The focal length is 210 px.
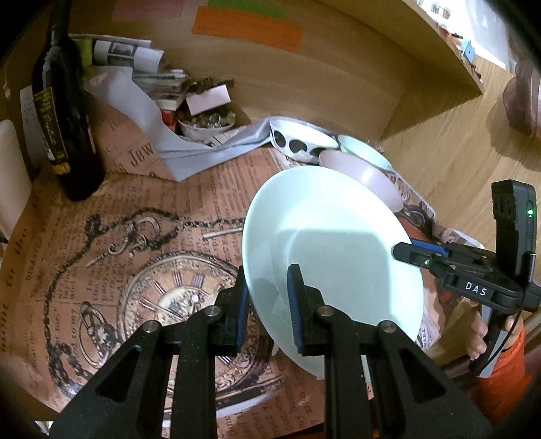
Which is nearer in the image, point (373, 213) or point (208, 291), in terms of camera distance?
point (208, 291)

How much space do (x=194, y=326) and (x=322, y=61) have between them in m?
0.476

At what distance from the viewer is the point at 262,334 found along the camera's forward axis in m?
0.154

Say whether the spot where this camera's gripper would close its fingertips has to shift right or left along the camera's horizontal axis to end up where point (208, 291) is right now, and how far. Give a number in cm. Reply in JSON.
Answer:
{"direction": "left", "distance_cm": 5.4}

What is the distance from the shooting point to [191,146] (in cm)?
30.0

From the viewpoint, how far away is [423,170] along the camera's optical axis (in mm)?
380

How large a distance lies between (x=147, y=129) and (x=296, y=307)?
28.6 centimetres

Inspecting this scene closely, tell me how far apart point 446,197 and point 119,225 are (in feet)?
1.841

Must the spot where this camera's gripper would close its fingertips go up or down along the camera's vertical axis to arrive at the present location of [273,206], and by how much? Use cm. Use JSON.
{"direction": "up", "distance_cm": 4.3}

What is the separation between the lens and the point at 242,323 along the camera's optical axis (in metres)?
0.077

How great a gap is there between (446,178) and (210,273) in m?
0.475

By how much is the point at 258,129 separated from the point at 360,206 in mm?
262

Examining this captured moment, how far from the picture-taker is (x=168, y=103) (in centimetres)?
25.3

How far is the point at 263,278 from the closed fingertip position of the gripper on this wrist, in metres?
0.018

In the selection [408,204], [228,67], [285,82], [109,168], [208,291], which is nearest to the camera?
[208,291]

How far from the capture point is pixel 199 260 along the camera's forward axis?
191mm

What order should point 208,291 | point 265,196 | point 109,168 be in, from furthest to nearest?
point 109,168
point 208,291
point 265,196

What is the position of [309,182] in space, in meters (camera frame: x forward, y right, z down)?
(0.179, 0.034, -0.031)

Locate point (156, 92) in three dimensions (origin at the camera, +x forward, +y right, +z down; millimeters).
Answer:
(226, -165, -182)

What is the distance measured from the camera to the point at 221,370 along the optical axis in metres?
0.124

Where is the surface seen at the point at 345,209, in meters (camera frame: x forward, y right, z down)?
(0.191, 0.072, -0.008)

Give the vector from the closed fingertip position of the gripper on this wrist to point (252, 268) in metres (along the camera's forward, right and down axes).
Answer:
(-0.022, -0.010, -0.008)

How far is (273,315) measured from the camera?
4.01 inches

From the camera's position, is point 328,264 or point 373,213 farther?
point 373,213

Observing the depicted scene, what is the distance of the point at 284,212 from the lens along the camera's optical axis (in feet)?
0.516

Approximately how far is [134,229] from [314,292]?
19.3 centimetres
